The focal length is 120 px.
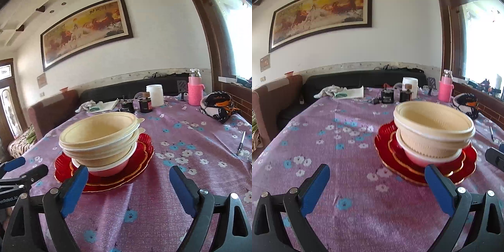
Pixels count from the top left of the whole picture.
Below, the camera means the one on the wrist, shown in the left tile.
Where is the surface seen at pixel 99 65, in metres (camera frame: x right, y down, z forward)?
(-0.445, -1.014, 1.794)

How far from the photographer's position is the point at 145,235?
0.337 ft

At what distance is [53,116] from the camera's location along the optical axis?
56.71 inches

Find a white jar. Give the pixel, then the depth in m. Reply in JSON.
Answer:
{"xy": [154, 95], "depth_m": 0.577}

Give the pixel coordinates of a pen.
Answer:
(241, 143)

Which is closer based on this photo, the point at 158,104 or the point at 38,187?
the point at 38,187

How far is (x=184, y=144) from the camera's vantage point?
0.894 feet

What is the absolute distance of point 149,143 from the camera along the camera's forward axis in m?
0.24

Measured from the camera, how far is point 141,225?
0.388 ft

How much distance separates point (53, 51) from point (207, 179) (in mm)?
2804

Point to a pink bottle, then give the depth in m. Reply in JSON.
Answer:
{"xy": [195, 93], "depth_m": 0.498}

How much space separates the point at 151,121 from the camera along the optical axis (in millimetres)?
432

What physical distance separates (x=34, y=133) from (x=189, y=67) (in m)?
2.81

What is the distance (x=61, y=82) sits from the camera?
79.70 inches

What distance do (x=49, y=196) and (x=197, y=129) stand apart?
0.38 meters

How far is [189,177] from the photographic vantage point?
17.8 cm

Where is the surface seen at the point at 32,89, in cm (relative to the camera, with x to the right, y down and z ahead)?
(-233.6, -97.3, 220.6)

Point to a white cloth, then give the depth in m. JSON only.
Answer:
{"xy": [96, 107], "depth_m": 0.757}

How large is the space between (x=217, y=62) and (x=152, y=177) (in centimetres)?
184.0

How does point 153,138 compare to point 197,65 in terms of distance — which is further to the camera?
point 197,65

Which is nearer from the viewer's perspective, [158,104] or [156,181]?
[156,181]
